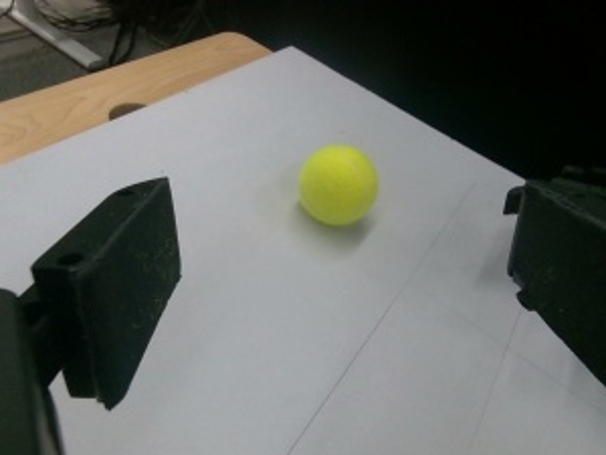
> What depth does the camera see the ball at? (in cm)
34.1
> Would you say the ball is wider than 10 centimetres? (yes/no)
no
